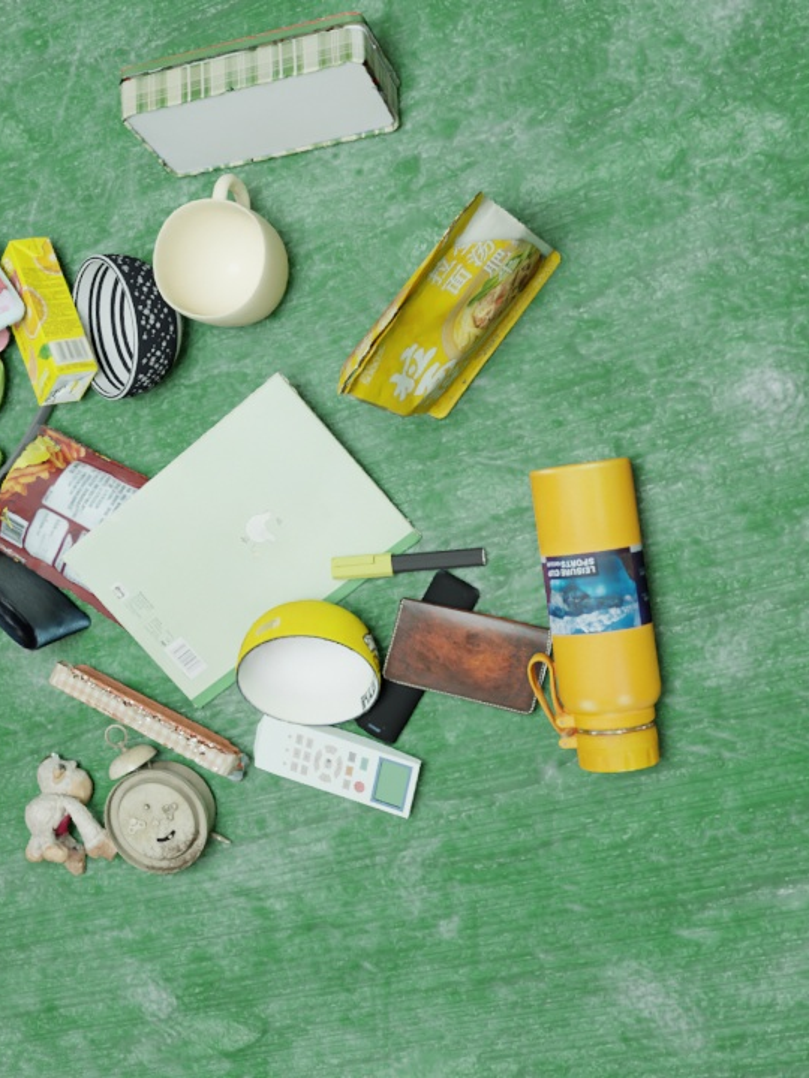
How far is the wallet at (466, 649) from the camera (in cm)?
109.8
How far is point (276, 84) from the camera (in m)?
1.065
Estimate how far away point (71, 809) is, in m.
1.195
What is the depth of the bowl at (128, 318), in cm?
115.9
